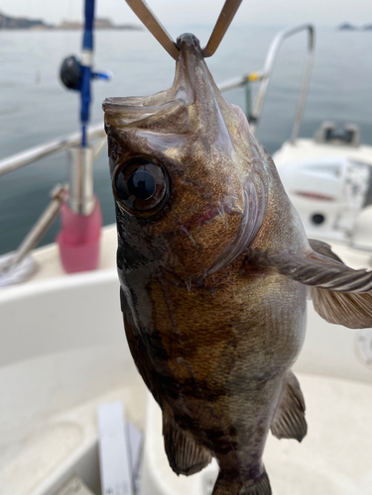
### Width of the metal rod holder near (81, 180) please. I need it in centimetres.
around 4.1 cm

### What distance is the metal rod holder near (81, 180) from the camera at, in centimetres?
around 111.8 cm

